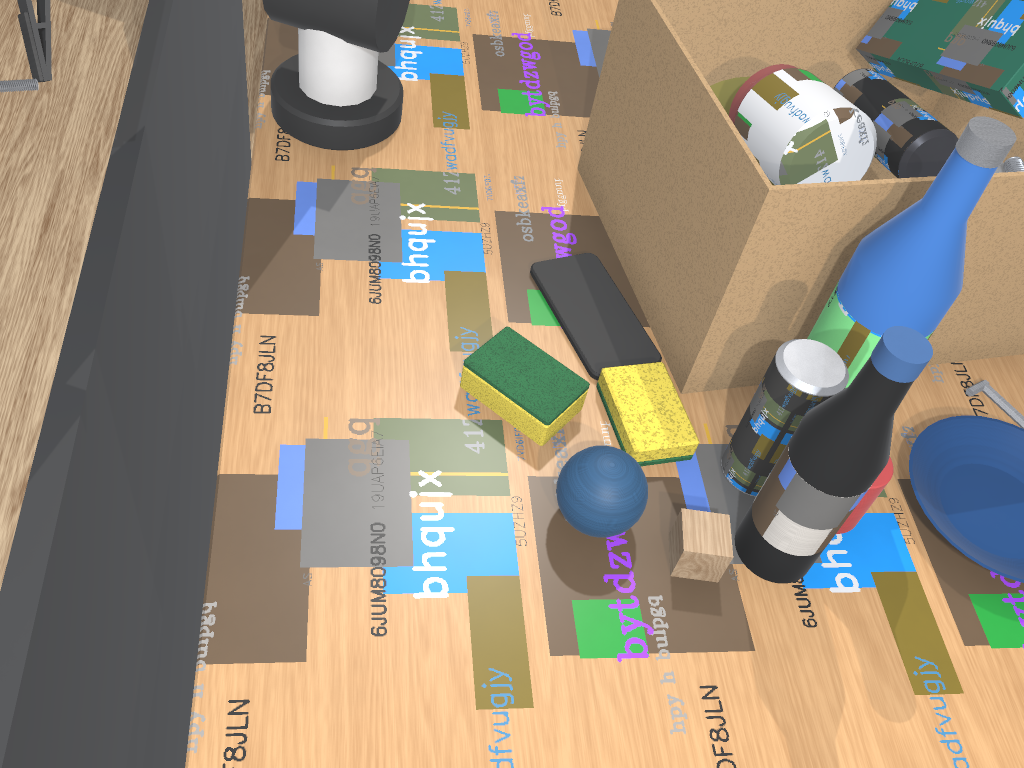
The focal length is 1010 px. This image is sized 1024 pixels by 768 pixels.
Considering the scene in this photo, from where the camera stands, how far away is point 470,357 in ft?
2.632

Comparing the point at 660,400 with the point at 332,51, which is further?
the point at 332,51

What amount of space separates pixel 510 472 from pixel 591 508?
9.2 centimetres

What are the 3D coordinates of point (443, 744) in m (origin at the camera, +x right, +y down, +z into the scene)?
(-0.043, 0.226, 0.635)

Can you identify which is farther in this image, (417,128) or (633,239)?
(417,128)

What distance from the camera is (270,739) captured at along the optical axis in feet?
2.038

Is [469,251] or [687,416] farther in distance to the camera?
[469,251]

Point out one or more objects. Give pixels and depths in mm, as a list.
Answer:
- can (899, 126): 827 mm
- jar (802, 128): 797 mm

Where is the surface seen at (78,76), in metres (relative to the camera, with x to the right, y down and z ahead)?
(-0.981, -0.696, 2.291)

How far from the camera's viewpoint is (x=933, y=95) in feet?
3.537

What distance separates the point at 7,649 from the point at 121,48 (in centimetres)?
219.4

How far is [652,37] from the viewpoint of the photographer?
837 millimetres

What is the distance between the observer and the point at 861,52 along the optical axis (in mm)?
963

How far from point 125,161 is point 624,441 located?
1.421 feet

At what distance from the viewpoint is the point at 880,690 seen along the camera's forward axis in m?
0.704

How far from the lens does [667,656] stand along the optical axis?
27.44 inches

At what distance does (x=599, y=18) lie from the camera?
1232 mm

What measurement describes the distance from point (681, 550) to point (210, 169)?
0.761m
